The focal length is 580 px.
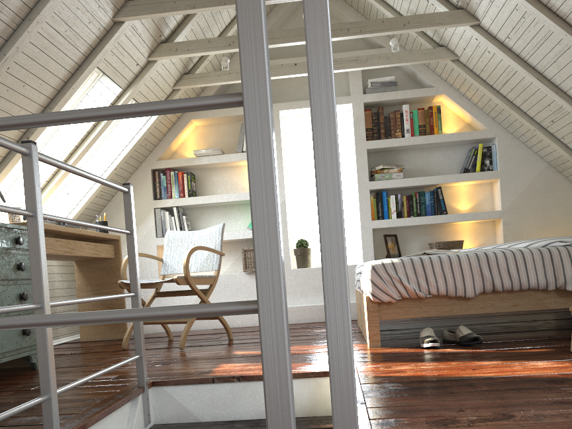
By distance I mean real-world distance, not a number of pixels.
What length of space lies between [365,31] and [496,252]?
66.6 inches

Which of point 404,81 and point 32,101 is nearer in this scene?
point 32,101

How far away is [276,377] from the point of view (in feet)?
2.20

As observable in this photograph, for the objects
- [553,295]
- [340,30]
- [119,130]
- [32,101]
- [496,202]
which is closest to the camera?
[553,295]

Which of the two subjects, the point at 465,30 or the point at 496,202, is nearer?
the point at 465,30

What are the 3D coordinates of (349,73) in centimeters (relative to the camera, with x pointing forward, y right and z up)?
(505, 53, 117)

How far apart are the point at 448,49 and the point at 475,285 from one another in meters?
2.14

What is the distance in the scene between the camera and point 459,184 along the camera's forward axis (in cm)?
496

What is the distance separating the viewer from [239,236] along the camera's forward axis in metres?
4.91

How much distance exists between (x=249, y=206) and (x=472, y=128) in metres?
2.00

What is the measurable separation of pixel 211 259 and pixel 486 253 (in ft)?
5.87

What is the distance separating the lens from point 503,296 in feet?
9.67

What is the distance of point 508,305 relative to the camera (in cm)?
294

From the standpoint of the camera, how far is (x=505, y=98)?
4364 mm

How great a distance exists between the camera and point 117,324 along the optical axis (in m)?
4.43

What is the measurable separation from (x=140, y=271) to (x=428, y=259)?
2.82m

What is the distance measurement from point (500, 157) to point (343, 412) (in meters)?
4.46

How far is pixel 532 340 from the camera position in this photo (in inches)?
111

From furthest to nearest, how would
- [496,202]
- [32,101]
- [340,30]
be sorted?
[496,202] → [340,30] → [32,101]

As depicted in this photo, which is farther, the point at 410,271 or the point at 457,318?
the point at 457,318

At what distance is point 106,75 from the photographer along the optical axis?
367 cm

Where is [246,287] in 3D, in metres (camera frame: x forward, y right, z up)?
(4.86, -0.33, -0.62)

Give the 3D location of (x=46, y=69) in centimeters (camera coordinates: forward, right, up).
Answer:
(314, -126, 75)
